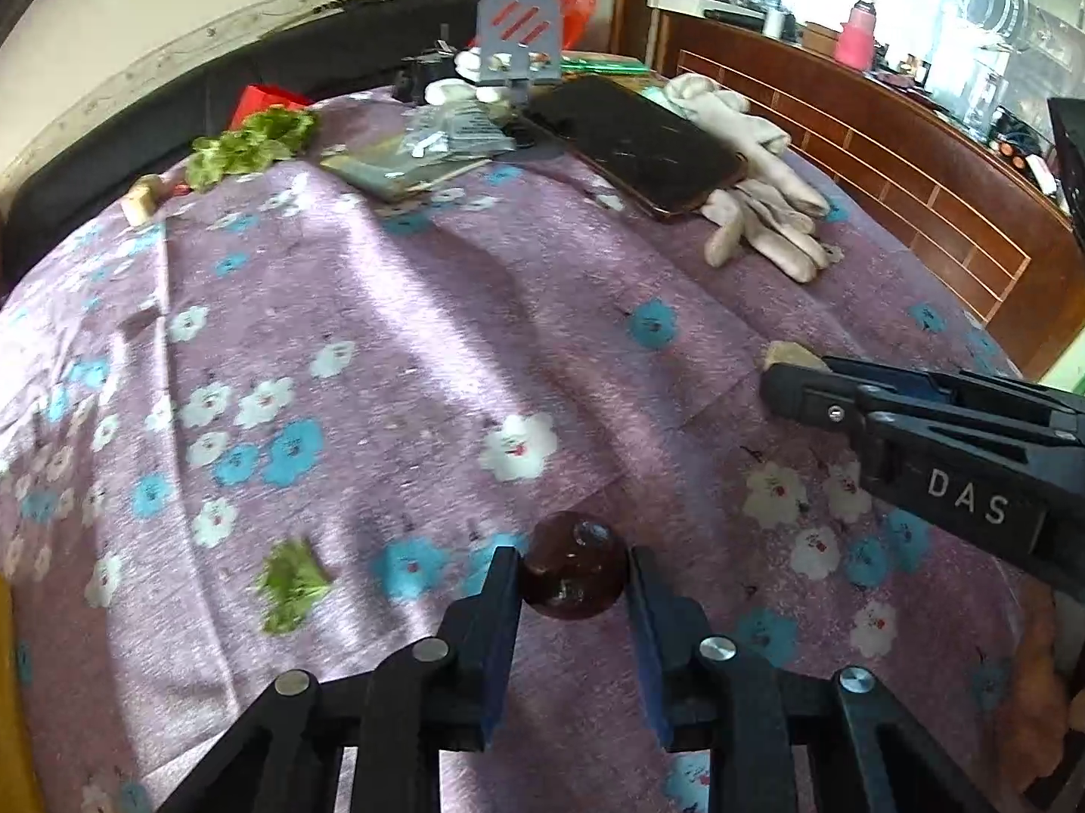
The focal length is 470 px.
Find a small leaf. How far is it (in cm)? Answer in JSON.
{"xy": [294, 585], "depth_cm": 11.9}
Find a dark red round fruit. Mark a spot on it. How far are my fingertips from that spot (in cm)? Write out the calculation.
Where the fingertips would meet: at (573, 560), depth ≈ 13.1 cm
Dark red round fruit: at (574, 567), depth ≈ 10.7 cm
Ahead = object depth − fingertip depth = 10.7 − 13.1 = -2.4 cm
Right of the fingertips ≈ 0.0 cm
Down from the fingertips ≈ -0.5 cm
Total distance = √(ahead² + right² + down²) = √((-2.4)² + 0.0² + (-0.5)²) = 2.5 cm
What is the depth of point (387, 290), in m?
0.18
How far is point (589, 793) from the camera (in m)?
0.10
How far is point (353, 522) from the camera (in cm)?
13.2
